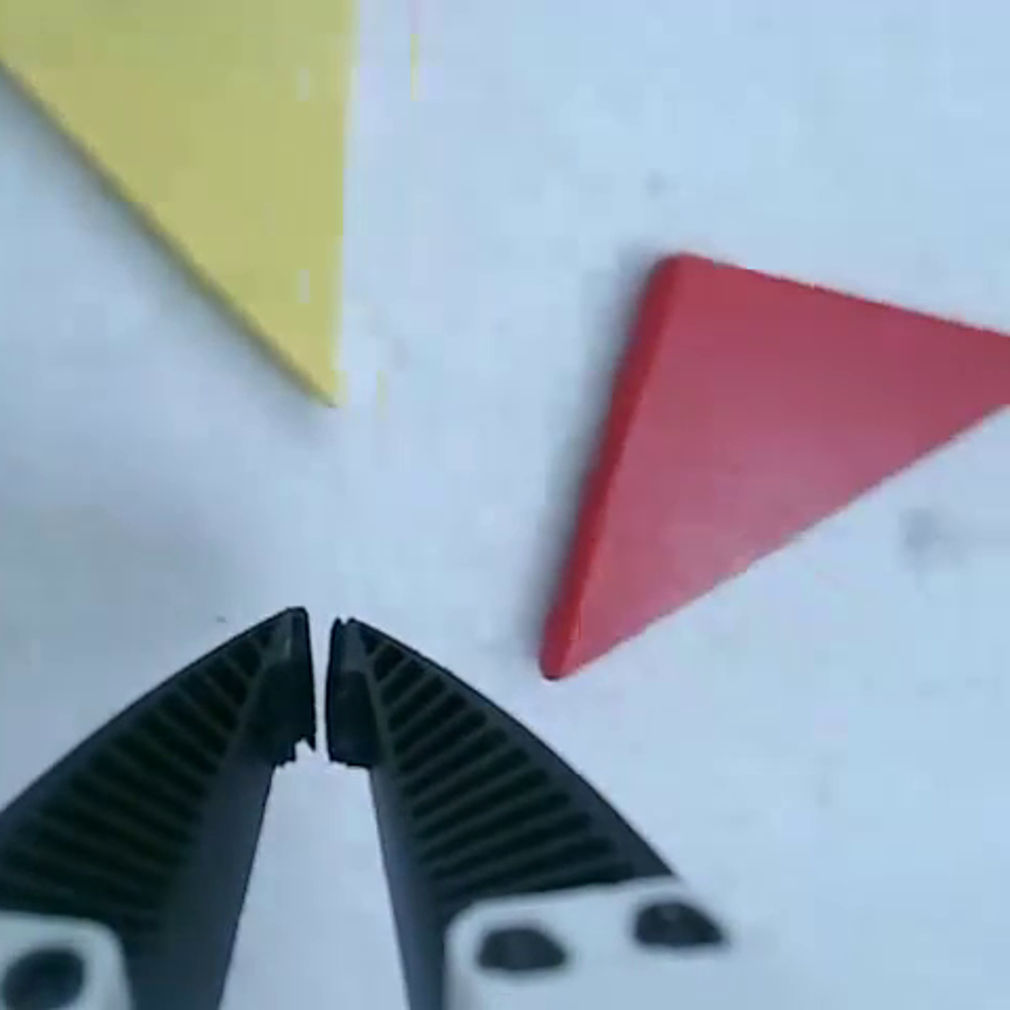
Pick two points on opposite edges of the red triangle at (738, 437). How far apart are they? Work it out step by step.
Real size: about 4.8 cm
Edge pixels: (644, 284), (797, 534)
Size in the image = sqrt((797 - 644)^2 + (534 - 284)^2) = 293 px
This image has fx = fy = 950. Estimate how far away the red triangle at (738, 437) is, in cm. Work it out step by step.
Depth = focal length * real size / size in the image = 950 * 4.8 / 293 = 15.6 cm
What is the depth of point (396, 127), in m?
0.15
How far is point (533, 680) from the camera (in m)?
0.16
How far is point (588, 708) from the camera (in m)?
0.16
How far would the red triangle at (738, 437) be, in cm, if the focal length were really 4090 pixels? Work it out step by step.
Depth = focal length * real size / size in the image = 4090 * 4.8 / 293 = 67.0 cm
